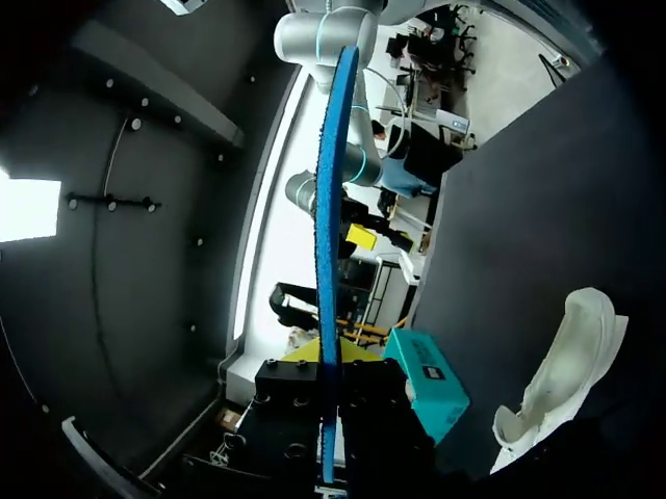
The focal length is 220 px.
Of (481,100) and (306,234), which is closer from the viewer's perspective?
(481,100)

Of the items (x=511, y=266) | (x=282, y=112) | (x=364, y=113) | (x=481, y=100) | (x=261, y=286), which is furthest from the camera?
(x=261, y=286)

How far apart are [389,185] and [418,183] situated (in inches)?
11.77

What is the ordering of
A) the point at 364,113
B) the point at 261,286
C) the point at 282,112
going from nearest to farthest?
the point at 364,113 → the point at 282,112 → the point at 261,286

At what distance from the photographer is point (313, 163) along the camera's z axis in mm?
3111

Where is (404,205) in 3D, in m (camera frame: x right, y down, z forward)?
(0.908, -0.617, 2.591)

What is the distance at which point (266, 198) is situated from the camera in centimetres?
308.7

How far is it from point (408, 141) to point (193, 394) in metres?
4.416

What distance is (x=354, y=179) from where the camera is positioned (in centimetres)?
53.4

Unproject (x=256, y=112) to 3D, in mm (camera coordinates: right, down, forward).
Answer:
(-1192, -2266, 2828)

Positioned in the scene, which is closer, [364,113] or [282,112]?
[364,113]

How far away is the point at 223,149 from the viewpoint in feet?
8.784

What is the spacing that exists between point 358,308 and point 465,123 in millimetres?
2808

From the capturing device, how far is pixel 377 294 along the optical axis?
3.152 metres

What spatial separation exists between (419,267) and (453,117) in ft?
6.467

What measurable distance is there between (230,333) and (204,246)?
1.419 m

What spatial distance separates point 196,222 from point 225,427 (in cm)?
295.3

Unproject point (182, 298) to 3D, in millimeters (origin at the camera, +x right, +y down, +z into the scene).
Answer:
(-2192, 650, 2665)

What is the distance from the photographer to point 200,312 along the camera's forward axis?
3.139m

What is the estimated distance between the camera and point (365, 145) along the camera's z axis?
1.798 ft

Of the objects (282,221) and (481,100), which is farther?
(282,221)

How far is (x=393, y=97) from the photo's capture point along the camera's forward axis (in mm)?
2794

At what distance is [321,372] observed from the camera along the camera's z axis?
0.271 ft
